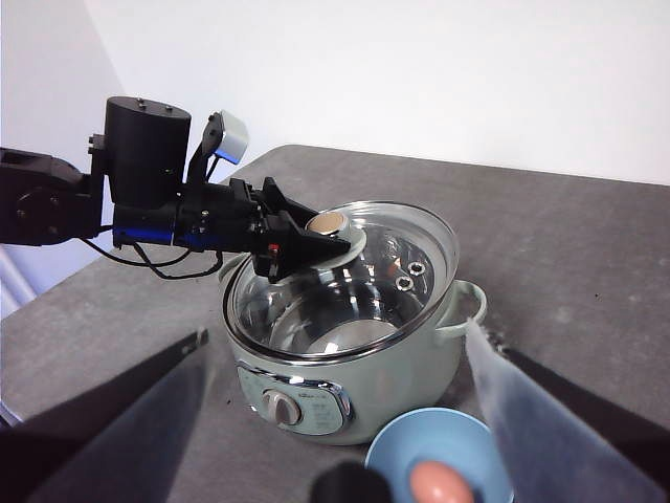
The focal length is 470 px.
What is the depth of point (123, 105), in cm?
33.0
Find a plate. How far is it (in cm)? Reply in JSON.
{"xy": [392, 451], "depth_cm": 41.9}
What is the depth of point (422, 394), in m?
0.440
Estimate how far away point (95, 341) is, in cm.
67.8
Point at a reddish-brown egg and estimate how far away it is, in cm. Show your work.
Pixel: (437, 484)
Edge pixels: (410, 482), (467, 482)
Apparent span = 467 - 410 = 57 px
Real span ≈ 4.7 cm
Distance from the camera = focal length × real span / apparent span = 470 × 4.7 / 57 = 38.8 cm
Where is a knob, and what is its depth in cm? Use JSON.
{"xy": [328, 222], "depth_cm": 45.1}
